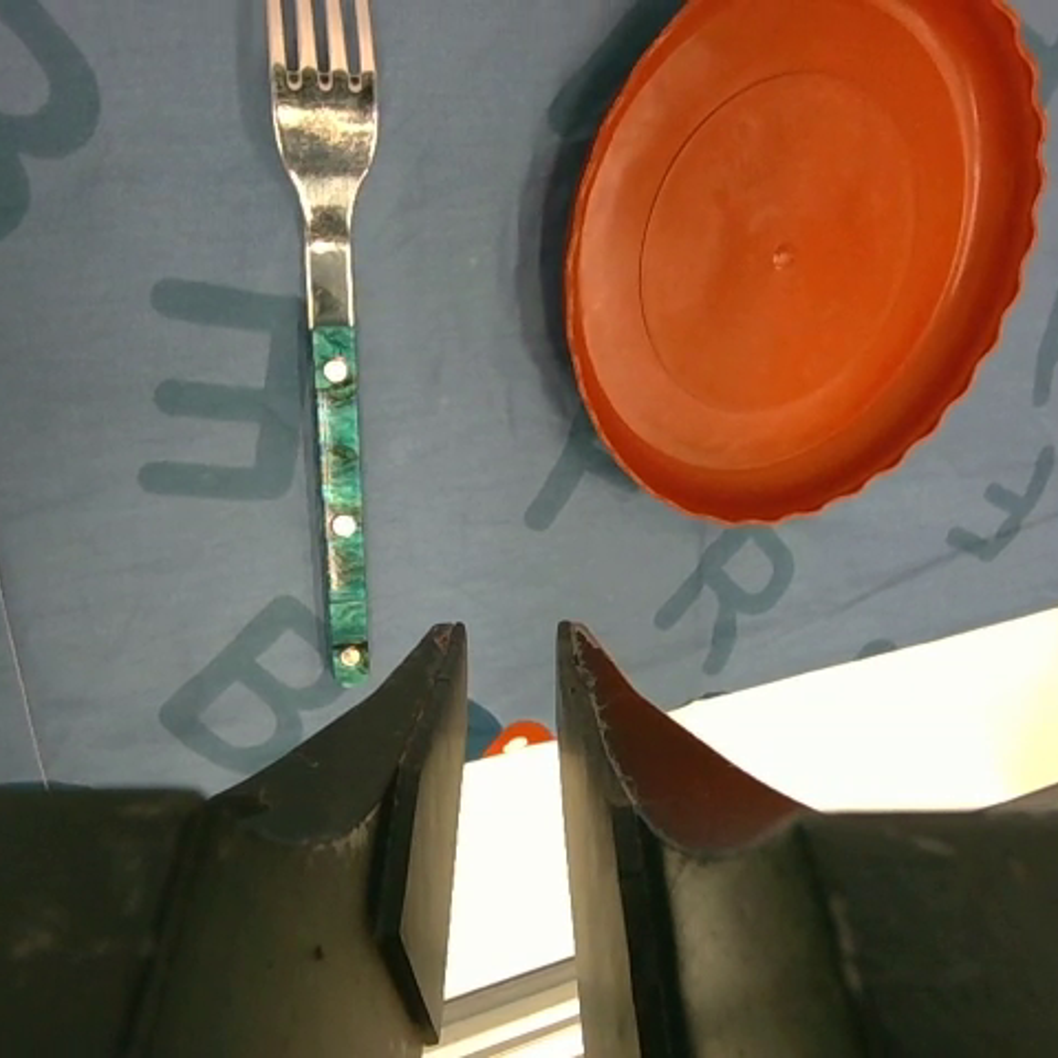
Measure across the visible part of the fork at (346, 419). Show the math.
True span ≈ 17.5 cm
Endpoints: (322, 63), (364, 677)
Apparent span = √((364 - 322)² + (677 - 63)²) = 615 px
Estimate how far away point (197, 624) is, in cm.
25.4
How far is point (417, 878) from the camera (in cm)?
7.6
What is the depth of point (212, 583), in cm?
25.1
